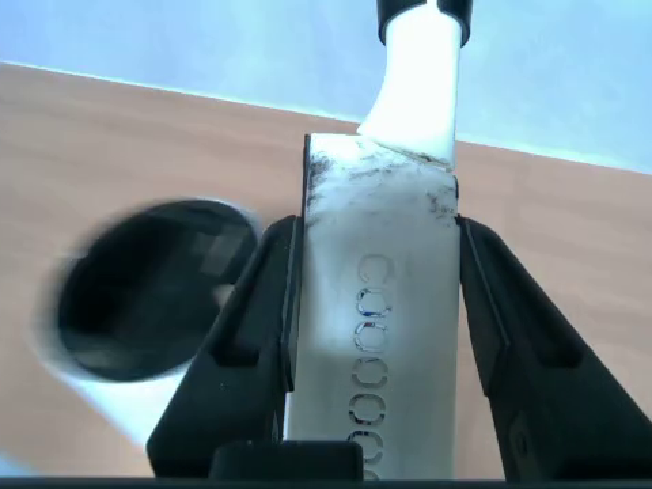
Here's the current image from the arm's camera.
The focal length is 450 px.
farther from camera (the point at (30,158) vs the point at (46,94)): point at (46,94)
the knife at (382,258) depth from viewpoint (meters): 0.124
the point at (524,97) distance from lens (meters): 0.551
the point at (645,323) distance from viewpoint (meters): 0.457
